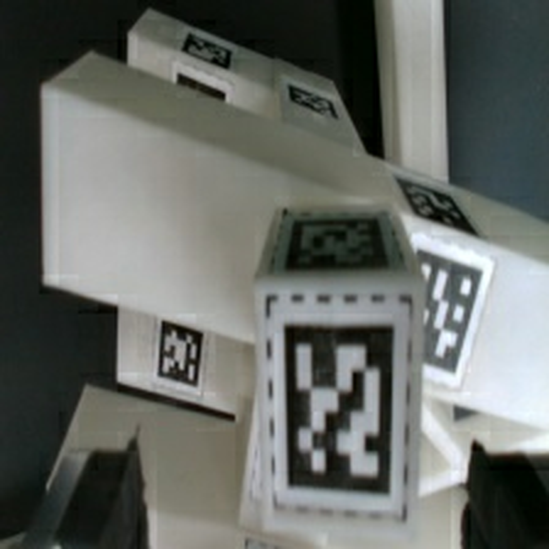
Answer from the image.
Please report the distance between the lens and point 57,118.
0.093m.

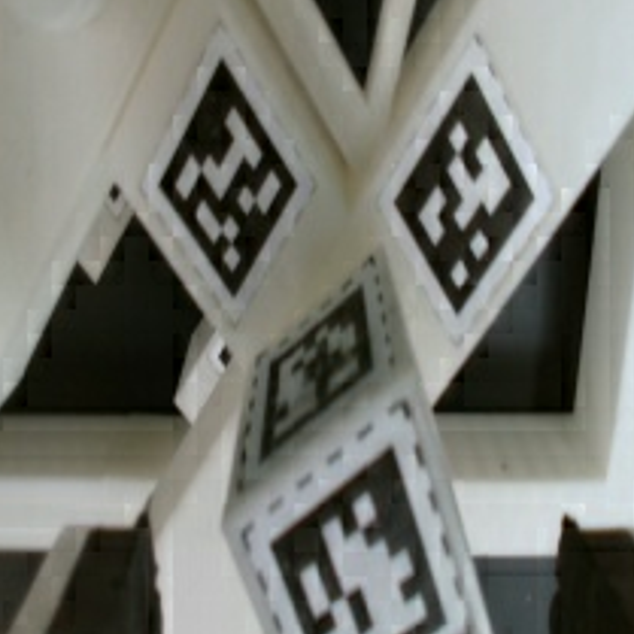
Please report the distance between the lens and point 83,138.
0.094m.

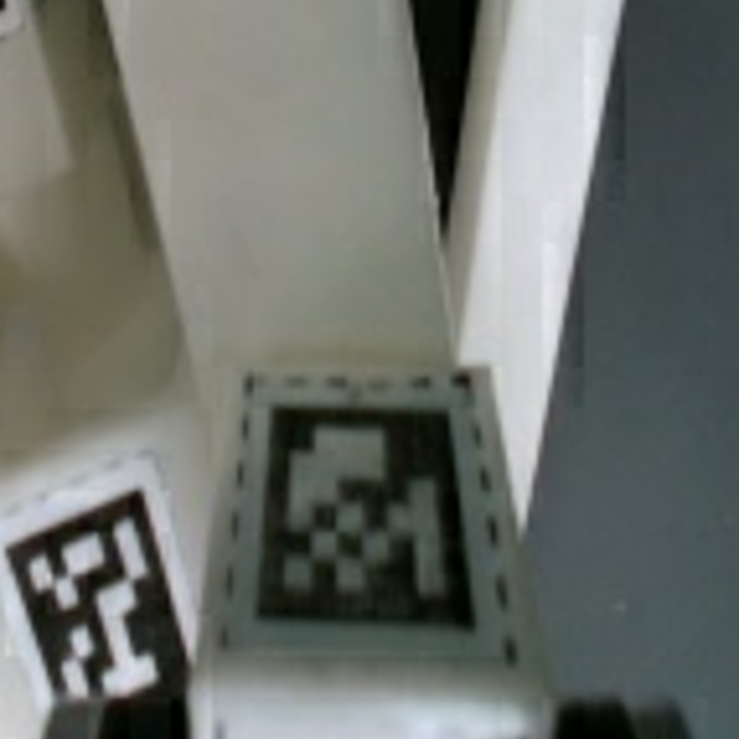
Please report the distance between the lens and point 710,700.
0.248m.

